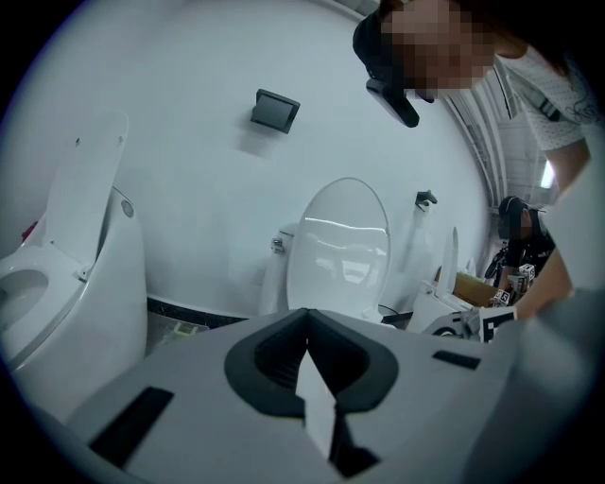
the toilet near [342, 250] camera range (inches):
15.5
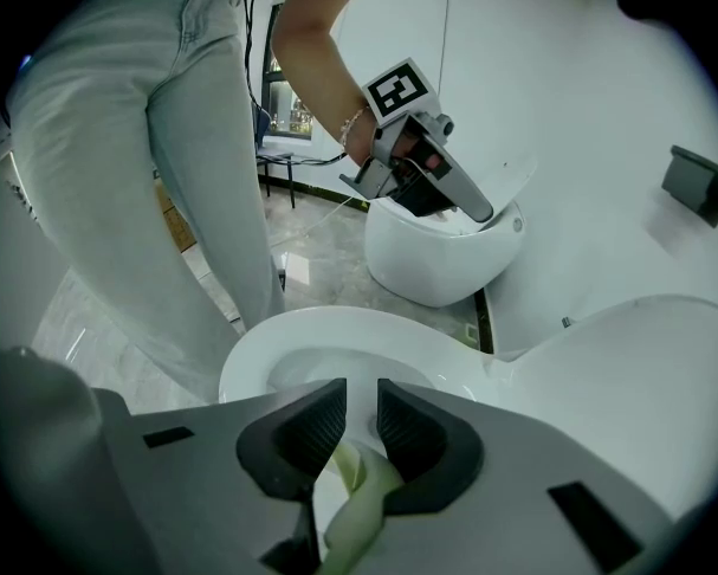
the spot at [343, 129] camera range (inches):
6.9
